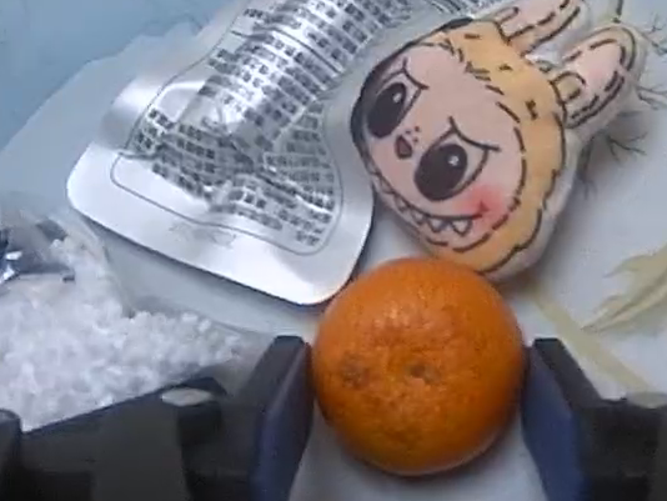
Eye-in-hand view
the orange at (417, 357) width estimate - 1.3 inches
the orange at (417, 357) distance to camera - 5.3 inches
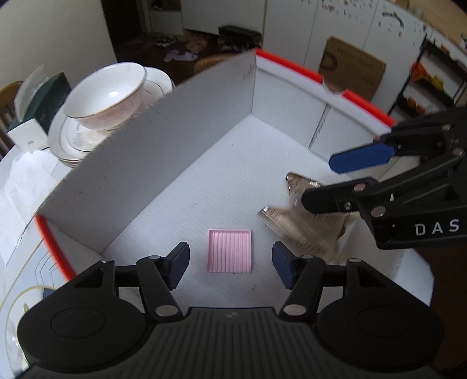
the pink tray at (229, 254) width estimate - 1.6 inches
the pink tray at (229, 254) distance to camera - 8.3 inches
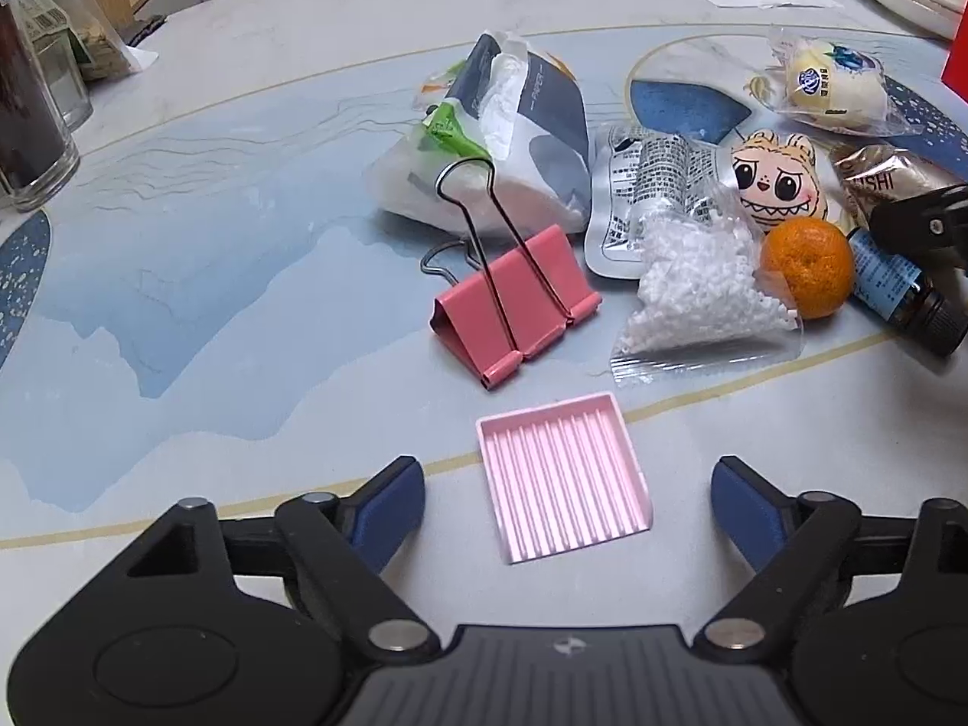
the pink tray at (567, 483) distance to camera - 6.6 inches
